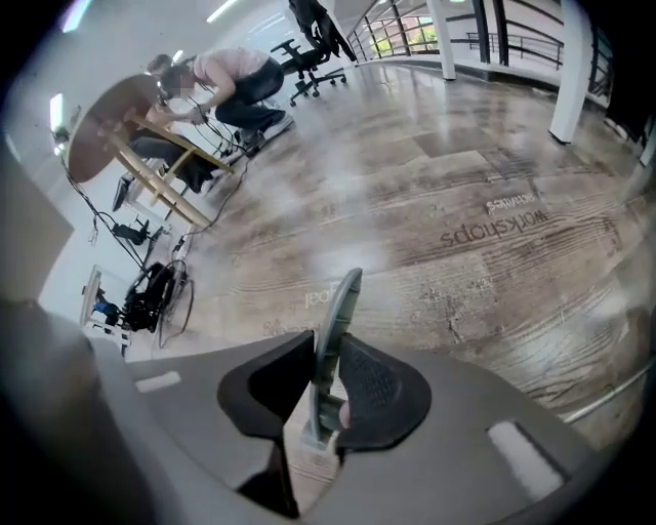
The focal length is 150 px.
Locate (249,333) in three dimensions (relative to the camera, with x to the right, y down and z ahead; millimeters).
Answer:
(-200, 192, 352)

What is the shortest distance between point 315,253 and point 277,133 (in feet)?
5.618

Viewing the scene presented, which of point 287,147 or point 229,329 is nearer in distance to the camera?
point 229,329

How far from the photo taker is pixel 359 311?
0.881ft

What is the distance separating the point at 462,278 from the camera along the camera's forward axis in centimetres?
21.1

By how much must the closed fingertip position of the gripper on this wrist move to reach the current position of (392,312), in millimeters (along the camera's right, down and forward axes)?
(113, 37, 137)

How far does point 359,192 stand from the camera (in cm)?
40.4

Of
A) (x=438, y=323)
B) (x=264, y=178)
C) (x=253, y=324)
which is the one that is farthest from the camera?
(x=264, y=178)

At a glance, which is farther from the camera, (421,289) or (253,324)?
(253,324)

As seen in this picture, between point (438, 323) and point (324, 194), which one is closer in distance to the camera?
point (438, 323)

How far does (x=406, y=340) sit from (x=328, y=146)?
79.5 cm

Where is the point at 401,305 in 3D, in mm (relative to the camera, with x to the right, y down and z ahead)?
(121, 78, 241)

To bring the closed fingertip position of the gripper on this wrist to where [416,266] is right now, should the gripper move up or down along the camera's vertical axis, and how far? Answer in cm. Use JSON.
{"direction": "up", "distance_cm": 3.9}

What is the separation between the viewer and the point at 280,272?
0.397 m

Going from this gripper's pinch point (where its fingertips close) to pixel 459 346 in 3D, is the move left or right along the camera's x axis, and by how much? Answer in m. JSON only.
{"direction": "right", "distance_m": 0.201}

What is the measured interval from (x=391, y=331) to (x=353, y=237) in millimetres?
207

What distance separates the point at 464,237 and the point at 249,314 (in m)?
0.522

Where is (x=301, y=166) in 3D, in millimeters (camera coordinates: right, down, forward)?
(-120, -416, 647)

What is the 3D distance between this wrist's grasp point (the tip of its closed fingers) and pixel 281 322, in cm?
25.9

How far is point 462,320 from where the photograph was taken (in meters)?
0.186

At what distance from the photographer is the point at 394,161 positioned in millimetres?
405

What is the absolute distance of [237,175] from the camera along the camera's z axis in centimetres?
121.2

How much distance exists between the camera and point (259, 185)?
77.4 cm

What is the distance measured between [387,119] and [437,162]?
18.18 inches

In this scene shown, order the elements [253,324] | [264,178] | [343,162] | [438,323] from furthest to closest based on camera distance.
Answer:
[264,178], [343,162], [253,324], [438,323]

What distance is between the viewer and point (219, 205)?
1.010 m

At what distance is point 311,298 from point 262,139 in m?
1.915
